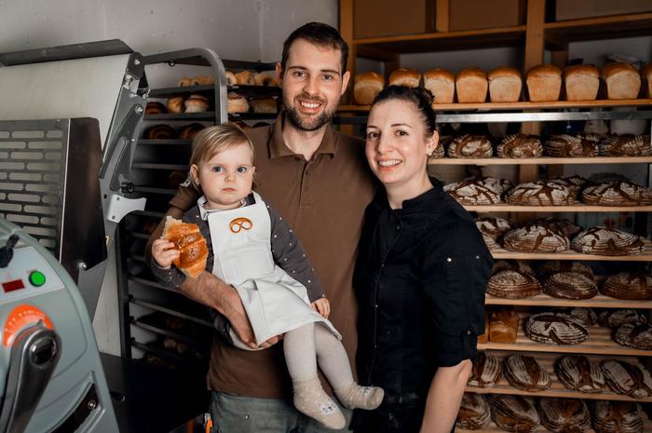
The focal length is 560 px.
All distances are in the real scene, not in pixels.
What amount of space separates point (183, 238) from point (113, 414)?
0.47 m

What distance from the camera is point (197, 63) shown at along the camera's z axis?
9.61 ft

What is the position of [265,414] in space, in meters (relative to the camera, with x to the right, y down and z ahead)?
(-0.18, 0.61, 1.72)

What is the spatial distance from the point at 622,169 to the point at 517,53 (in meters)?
1.10

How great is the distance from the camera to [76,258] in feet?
4.79

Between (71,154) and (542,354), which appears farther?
(542,354)

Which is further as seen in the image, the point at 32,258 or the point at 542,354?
the point at 542,354

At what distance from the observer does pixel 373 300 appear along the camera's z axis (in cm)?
163

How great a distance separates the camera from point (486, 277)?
150 cm

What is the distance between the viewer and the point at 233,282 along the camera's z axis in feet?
5.30

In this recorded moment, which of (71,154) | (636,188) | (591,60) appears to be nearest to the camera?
(71,154)

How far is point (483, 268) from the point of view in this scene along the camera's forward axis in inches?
58.7

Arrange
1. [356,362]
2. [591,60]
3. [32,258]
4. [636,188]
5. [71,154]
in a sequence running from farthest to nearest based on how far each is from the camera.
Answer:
[591,60]
[636,188]
[356,362]
[71,154]
[32,258]

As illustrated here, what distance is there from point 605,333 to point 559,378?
13.8 inches

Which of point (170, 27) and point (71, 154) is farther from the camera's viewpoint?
point (170, 27)

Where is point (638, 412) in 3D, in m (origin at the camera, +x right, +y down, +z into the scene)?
(1.64, 1.02, 2.96)

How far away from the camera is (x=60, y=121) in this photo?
54.7 inches

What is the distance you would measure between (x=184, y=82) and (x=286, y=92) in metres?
1.18

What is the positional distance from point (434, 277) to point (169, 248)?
685 mm

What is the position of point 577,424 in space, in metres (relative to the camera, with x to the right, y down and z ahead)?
(1.29, 1.07, 2.90)

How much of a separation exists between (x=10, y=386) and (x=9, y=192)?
81cm

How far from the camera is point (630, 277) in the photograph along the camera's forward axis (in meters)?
2.89

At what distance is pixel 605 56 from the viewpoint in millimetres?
3869
